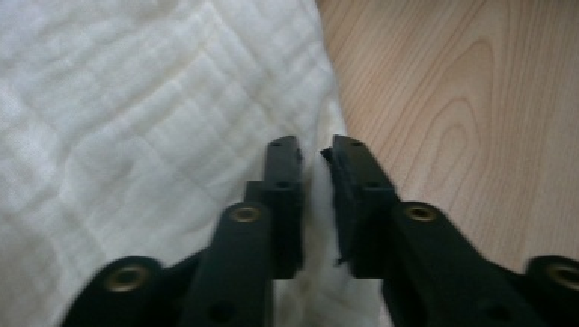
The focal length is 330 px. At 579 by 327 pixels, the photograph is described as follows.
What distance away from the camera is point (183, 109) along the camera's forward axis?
11.8cm

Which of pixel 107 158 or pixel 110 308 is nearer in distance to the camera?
pixel 110 308

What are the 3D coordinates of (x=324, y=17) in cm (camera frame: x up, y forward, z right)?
(6.5, 14.5, 1.6)

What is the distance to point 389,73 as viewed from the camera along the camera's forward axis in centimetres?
13.5

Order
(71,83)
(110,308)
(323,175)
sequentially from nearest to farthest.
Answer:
(110,308)
(323,175)
(71,83)

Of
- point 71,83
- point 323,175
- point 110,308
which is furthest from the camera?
point 71,83

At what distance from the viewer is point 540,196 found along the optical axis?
119 millimetres

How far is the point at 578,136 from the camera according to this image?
0.131 m

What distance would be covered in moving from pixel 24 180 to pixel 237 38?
0.290 ft

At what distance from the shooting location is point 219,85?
0.119m

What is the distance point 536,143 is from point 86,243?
16.6 centimetres

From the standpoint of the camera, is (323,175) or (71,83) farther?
(71,83)

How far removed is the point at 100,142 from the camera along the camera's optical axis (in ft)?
0.370

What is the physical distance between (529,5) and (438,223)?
161 millimetres

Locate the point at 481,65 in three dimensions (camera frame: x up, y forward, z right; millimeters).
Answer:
(43, 142, 84)

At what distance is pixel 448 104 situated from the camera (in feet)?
0.432

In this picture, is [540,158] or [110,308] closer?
[110,308]

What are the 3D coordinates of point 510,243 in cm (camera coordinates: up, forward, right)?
(-2.8, 11.1, 7.6)

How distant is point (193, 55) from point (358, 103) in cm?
6.8

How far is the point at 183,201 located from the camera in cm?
10.9

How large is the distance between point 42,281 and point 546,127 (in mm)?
188

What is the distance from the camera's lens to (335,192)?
0.092m

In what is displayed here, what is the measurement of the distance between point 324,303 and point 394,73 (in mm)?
95
